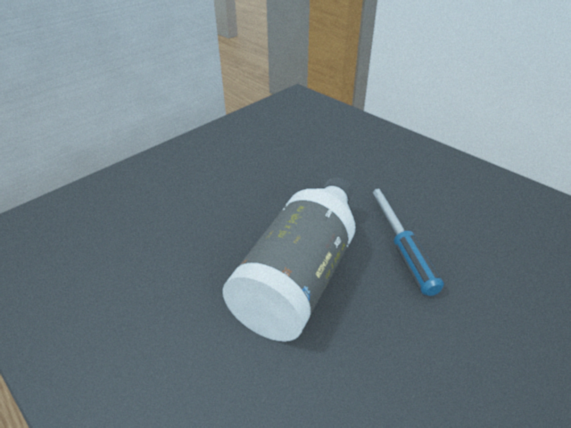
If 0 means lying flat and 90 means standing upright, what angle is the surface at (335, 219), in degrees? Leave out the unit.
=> 40
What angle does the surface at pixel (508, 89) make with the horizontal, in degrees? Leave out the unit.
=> 90
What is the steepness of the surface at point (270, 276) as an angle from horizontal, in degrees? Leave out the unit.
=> 9
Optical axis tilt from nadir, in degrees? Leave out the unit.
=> 49
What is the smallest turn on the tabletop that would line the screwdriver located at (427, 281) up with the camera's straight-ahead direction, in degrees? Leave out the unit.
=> 11
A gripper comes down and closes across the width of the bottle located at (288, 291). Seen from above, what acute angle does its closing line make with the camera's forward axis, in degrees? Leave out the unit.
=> 64
